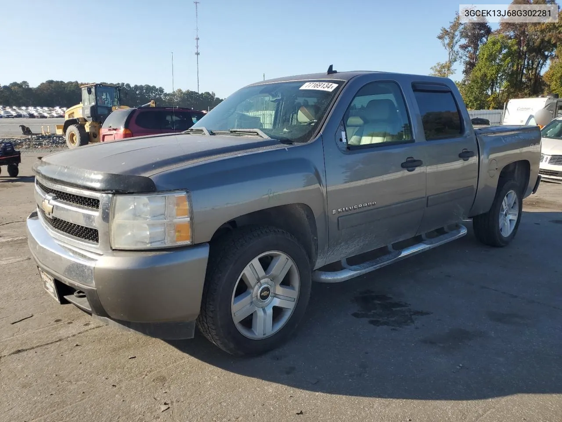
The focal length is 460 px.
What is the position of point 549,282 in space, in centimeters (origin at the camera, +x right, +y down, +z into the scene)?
(261, 69, 449)

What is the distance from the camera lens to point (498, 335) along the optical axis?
11.1 feet

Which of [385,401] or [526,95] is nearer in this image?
[385,401]

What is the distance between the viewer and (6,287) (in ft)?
14.0

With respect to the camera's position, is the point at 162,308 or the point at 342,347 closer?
the point at 162,308

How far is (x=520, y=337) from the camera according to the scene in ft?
11.0

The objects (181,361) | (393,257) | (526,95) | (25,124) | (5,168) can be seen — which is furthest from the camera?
(25,124)

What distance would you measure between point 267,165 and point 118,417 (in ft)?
5.55

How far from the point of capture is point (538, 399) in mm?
2613

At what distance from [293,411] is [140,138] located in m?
2.46

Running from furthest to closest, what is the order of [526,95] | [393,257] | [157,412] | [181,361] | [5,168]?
[526,95] → [5,168] → [393,257] → [181,361] → [157,412]

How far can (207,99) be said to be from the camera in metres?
43.0

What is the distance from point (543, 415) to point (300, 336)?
155 cm

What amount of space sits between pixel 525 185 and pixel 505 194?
68cm

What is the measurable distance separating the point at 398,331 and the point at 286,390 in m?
1.13

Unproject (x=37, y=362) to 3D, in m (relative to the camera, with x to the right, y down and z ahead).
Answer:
(-1.58, 0.98, 3.00)

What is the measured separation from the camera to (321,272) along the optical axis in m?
3.54

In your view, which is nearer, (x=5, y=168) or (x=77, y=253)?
(x=77, y=253)

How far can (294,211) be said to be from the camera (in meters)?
3.23

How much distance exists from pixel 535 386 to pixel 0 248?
18.7 ft

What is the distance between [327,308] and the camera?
386 cm

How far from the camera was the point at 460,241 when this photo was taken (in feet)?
19.5

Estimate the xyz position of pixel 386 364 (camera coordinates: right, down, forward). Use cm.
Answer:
(68, 99, 298)
